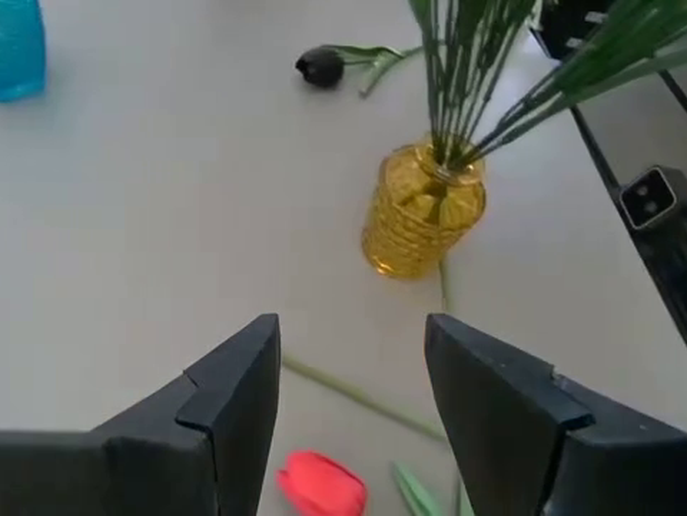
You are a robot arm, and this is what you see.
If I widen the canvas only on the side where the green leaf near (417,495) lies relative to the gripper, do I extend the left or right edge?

Right

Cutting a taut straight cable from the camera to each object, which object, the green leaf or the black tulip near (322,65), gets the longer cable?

The black tulip

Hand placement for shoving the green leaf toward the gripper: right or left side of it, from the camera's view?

Right

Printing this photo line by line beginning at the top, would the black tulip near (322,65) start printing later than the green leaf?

No

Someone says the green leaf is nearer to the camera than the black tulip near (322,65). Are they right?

Yes

